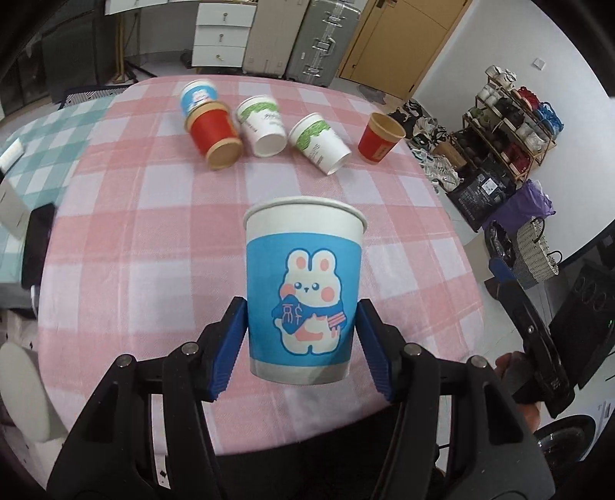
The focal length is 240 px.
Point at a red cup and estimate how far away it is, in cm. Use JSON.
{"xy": [383, 132], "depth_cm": 35.6}
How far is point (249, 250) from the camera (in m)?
0.112
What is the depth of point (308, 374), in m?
0.091
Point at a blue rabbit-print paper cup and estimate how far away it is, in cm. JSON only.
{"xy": [304, 242], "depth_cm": 9.8}
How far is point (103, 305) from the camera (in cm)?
18.0
